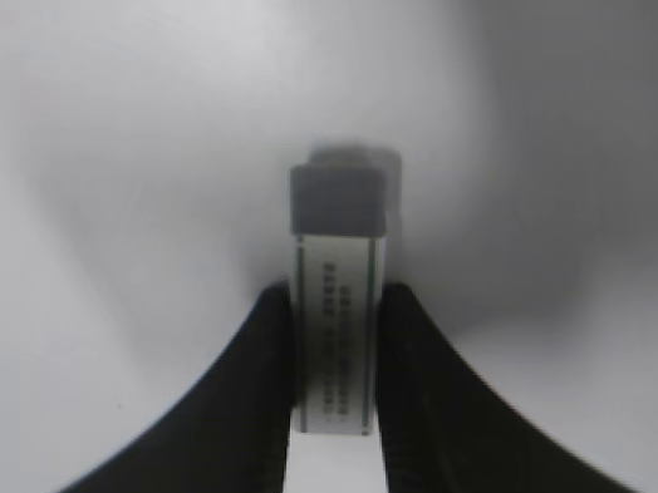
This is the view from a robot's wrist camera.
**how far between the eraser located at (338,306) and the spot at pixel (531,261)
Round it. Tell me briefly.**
Roughly 0.03 m.

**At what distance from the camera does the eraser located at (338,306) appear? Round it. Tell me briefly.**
Somewhere near 0.10 m.

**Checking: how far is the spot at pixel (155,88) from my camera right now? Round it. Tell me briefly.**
Roughly 0.09 m.

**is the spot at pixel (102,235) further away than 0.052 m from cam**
yes

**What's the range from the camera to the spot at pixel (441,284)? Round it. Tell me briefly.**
Depth: 0.11 m.

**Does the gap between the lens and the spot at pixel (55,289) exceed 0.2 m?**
no

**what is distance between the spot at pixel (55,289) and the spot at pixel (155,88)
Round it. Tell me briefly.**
My estimate is 0.04 m.

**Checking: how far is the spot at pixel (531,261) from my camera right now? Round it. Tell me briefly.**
0.10 m or so.

